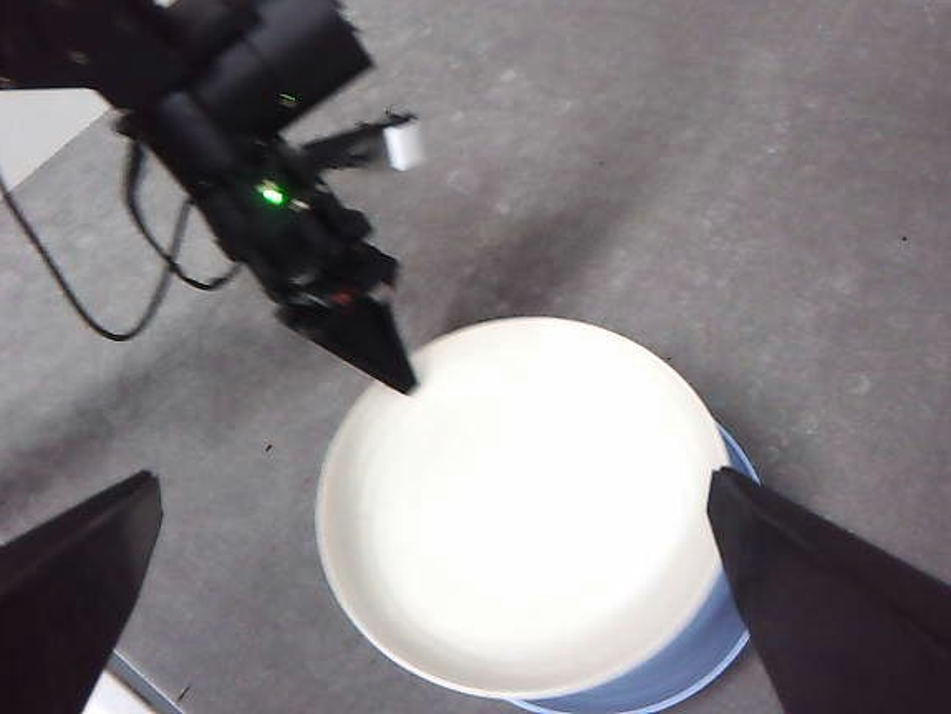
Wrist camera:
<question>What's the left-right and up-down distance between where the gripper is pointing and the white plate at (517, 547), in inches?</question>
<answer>1.6in right / 6.4in down</answer>
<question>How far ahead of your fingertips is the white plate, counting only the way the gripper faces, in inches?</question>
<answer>7.5in</answer>
